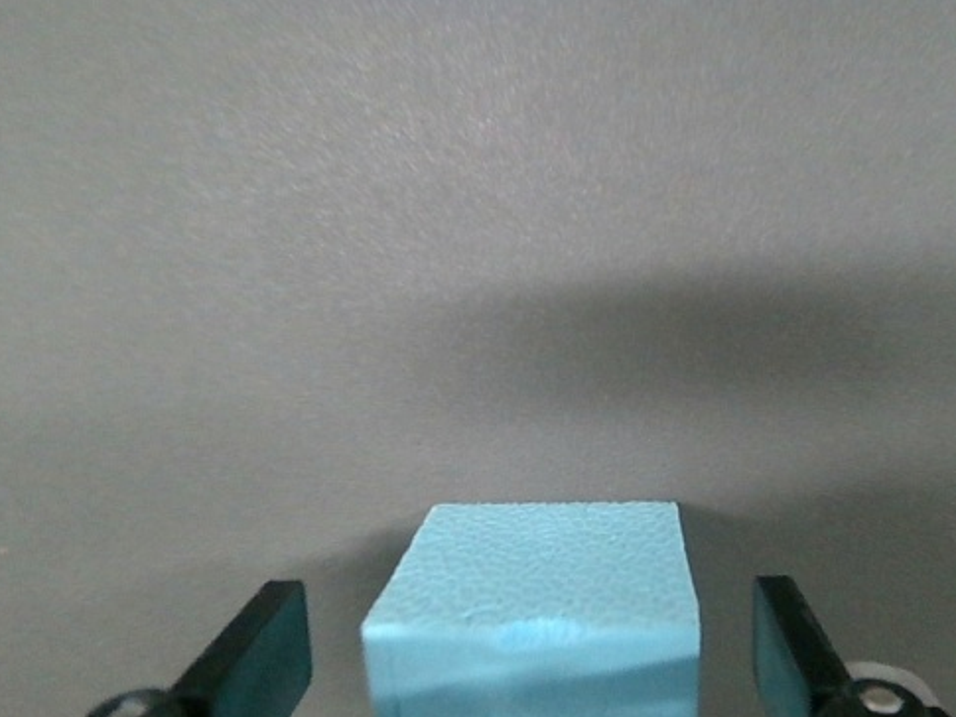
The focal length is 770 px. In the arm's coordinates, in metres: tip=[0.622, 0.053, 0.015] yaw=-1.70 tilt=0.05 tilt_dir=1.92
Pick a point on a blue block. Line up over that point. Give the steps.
Blue block: pixel (539, 645)
Spot straight below the gripper: (533, 628)
Error right in the picture ≈ 0.005 m
Error up in the picture ≈ 0.018 m, after correcting for the viewing angle (in raw pixels, the point is below the landing spot)
Picture right, in the arm's axes = (cos(yaw), sin(yaw)) = (cos(-1.70), sin(-1.70)) = (-0.129, -0.992)
Picture up, in the arm's axes = (-sin(yaw), cos(yaw)) = (0.992, -0.129)
Move = error right × picture right + error up × picture up = 0.005 × (-0.129, -0.992) + 0.018 × (0.992, -0.129) = (0.017, -0.007) m
Target = tip + move = (0.622, 0.053) + (0.017, -0.007) = (0.639, 0.046) m
Distance to move = √(0.017² + (-0.007)²) = 0.018 m
Lined up before the move (within 0.02 m)? 0.018 < 0.02, so yes
